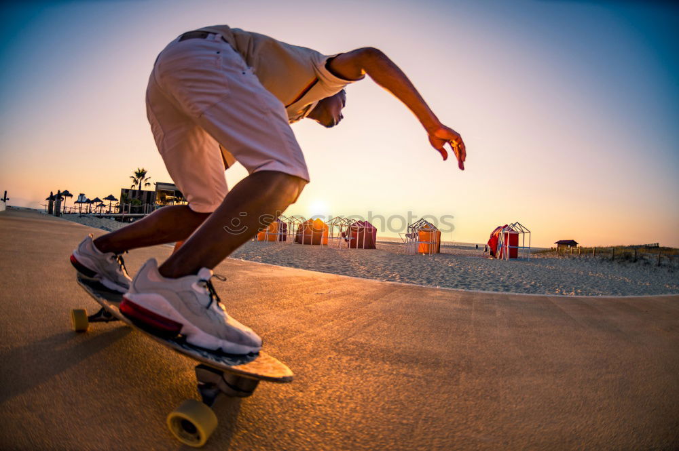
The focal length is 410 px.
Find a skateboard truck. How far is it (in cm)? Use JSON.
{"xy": [222, 384], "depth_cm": 84.5}
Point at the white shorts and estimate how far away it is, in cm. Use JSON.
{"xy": [215, 118], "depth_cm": 105.8}
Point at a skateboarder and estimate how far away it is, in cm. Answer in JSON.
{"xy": [215, 133], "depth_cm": 106.4}
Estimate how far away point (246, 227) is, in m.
1.003
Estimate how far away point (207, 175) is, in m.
1.415
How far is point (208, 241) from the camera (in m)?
0.973
